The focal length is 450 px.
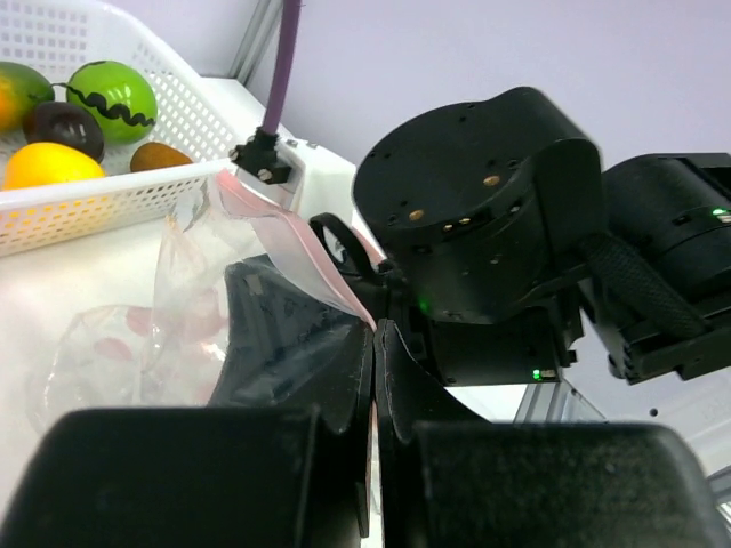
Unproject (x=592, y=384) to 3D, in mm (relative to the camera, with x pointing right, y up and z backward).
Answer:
(349, -173, -701)

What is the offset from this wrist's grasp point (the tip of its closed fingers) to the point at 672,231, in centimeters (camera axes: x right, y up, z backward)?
(10.9, 3.5, -1.2)

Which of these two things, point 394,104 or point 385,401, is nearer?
point 385,401

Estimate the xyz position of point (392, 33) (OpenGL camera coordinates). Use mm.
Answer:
(31, 361, -664)

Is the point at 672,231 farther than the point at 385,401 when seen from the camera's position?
Yes

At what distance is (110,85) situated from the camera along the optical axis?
43.4cm

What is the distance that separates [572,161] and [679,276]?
67mm

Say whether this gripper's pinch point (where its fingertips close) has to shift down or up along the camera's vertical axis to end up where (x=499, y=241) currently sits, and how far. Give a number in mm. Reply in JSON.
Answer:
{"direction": "up", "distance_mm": 29}

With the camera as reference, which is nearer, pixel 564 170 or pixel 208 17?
pixel 564 170

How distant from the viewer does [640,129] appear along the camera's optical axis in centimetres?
55.1

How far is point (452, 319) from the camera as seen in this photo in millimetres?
150

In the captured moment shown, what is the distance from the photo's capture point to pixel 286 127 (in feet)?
2.633

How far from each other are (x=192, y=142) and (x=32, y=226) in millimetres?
212

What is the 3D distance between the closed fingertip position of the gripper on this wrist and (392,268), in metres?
0.060

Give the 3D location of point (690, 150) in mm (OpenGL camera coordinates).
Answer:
(385, 151, -533)

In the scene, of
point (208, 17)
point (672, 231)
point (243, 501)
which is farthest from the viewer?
point (208, 17)

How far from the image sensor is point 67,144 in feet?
1.287

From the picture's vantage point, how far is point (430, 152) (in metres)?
0.135

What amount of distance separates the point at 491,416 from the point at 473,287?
473 millimetres

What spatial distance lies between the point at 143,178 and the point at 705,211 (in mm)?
354

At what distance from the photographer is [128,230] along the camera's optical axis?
43.5 cm

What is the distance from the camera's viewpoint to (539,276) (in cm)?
14.8

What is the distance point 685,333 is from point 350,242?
129mm

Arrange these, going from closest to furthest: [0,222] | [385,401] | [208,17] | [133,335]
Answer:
[385,401] → [0,222] → [133,335] → [208,17]

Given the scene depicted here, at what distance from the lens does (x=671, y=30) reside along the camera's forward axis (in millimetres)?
508

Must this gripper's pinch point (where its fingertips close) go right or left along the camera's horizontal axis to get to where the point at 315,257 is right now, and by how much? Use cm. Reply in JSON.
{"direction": "left", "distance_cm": 1.9}

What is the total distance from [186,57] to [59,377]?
569 millimetres
